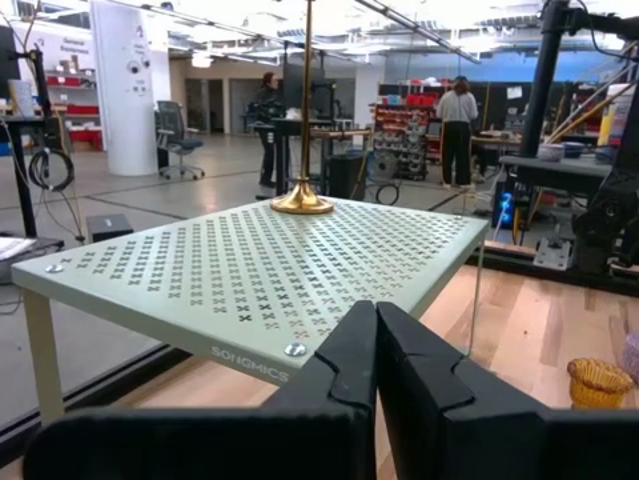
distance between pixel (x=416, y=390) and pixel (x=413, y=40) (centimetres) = 473.0
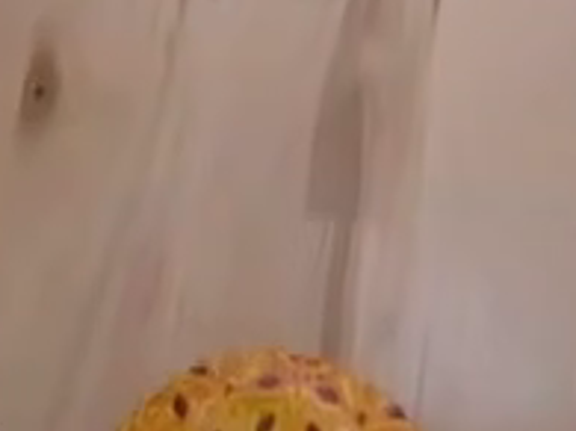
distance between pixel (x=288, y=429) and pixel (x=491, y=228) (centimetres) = 7.2
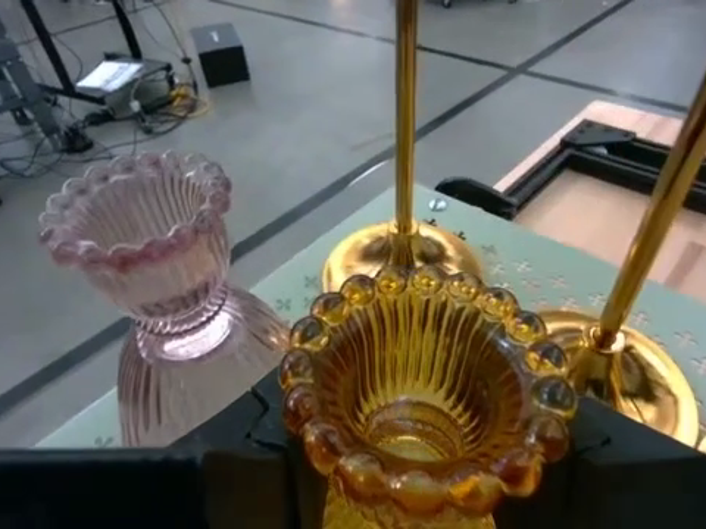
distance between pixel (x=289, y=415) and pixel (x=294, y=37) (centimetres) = 404.0
